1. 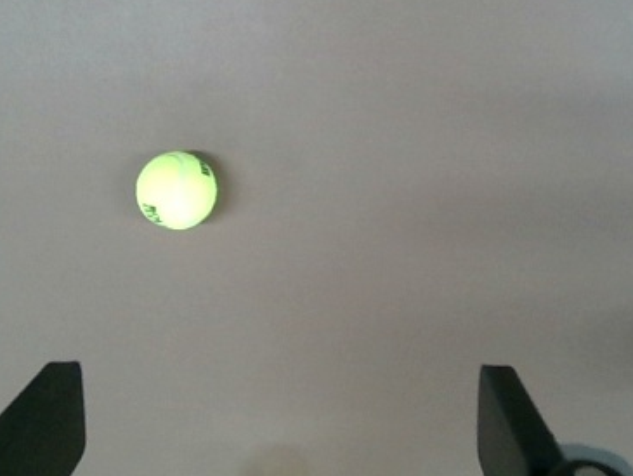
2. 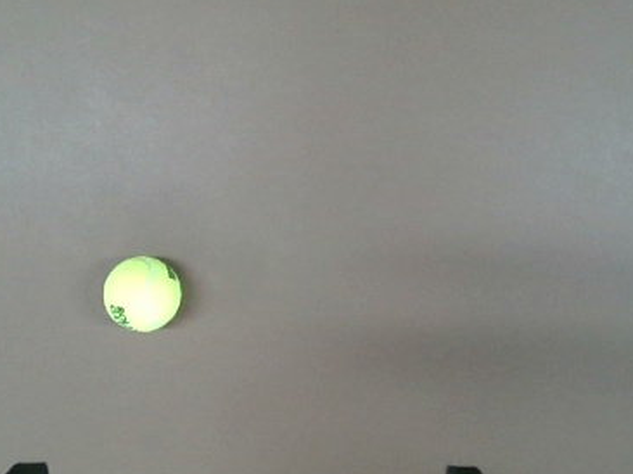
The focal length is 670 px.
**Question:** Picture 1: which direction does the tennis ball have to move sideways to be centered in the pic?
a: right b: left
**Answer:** a

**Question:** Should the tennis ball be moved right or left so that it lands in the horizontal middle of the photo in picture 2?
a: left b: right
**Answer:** b

